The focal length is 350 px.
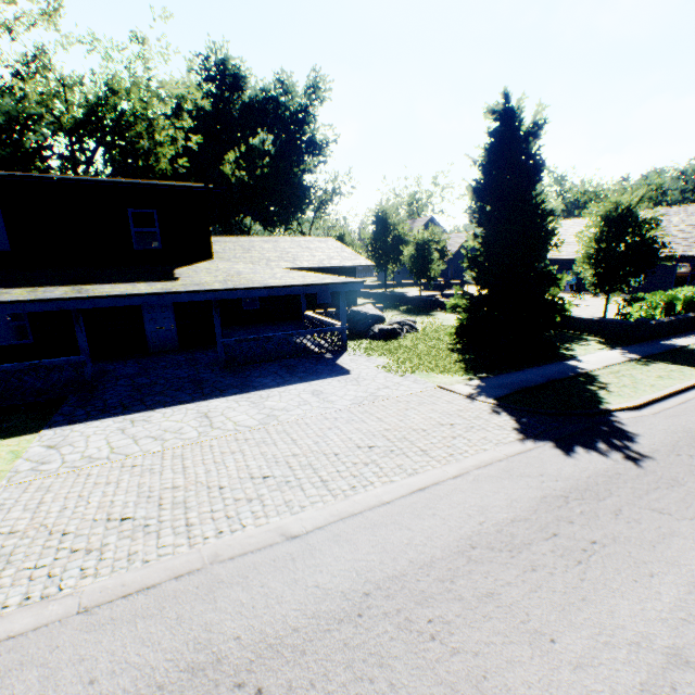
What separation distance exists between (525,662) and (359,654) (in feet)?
5.06

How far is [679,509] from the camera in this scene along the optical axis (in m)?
5.12

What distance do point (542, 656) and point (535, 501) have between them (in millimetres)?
2398

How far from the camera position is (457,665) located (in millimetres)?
3250

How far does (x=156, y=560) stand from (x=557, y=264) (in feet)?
142

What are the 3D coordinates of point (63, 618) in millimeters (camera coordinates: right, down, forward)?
(-3090, 2948, 3781)

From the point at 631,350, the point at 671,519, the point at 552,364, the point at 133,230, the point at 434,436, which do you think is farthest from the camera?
the point at 133,230

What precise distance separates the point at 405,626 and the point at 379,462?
9.80 ft

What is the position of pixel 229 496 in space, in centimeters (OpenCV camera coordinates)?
(-191, 242, 562)

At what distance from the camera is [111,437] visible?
7.89 meters

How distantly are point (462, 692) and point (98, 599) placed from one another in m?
3.97

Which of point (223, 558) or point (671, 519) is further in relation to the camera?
point (671, 519)

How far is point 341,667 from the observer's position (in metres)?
3.26

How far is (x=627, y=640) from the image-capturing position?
3414 mm

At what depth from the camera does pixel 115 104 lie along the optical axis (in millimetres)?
32125

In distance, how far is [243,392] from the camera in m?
10.4

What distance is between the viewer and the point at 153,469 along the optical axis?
6504 millimetres

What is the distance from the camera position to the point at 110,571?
4.34 meters

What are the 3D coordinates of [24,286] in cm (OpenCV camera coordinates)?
(-980, -186, 1054)

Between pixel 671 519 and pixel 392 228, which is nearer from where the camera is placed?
pixel 671 519

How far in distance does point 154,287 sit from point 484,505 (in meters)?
11.1

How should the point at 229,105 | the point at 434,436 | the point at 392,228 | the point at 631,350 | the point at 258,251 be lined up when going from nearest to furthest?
the point at 434,436 < the point at 631,350 < the point at 258,251 < the point at 392,228 < the point at 229,105

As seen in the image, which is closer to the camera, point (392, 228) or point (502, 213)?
point (502, 213)
